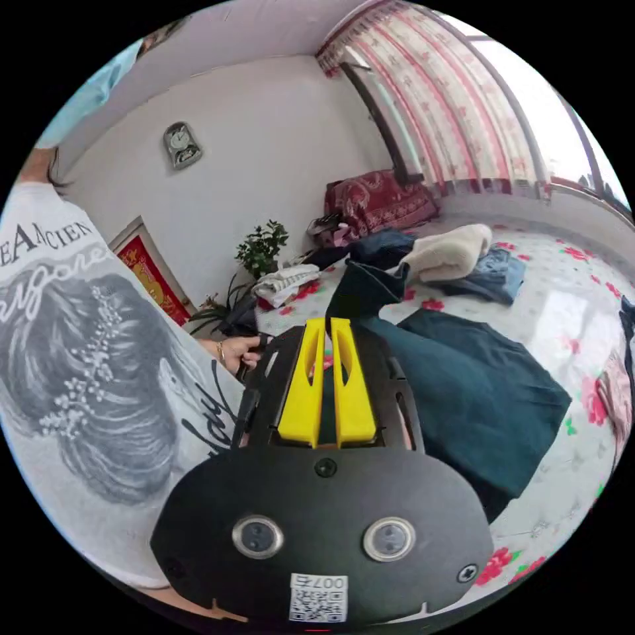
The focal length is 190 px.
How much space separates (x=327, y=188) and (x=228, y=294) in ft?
5.252

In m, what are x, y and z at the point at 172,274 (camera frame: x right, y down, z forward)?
(-1.533, -0.534, 1.585)

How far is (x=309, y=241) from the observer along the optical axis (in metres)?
1.969

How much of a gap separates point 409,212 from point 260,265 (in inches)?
60.67

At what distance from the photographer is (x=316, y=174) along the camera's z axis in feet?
5.627

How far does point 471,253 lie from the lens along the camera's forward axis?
498mm

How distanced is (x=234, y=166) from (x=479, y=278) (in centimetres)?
224.3

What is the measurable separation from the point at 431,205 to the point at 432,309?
174.8 centimetres

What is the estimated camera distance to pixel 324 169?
1713 mm

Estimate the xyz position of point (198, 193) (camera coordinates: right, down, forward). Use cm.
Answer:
(-120.4, -132.6, 138.1)

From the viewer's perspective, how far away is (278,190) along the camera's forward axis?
1659 mm

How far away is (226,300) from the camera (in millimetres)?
1766

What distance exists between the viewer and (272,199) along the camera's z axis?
1675 millimetres

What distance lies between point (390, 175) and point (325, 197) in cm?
76.5

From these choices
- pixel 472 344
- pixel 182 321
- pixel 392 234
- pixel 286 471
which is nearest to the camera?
pixel 286 471

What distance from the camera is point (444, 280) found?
652 mm

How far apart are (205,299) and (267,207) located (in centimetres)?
117.6

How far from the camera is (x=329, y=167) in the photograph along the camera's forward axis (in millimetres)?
1714

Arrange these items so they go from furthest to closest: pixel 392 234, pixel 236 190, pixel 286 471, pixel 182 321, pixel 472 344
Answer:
pixel 182 321, pixel 236 190, pixel 392 234, pixel 472 344, pixel 286 471

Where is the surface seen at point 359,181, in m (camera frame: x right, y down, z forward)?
(0.403, -1.368, 1.454)

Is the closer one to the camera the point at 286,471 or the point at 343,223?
the point at 286,471

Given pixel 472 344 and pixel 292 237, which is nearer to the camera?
pixel 472 344

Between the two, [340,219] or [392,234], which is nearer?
[392,234]
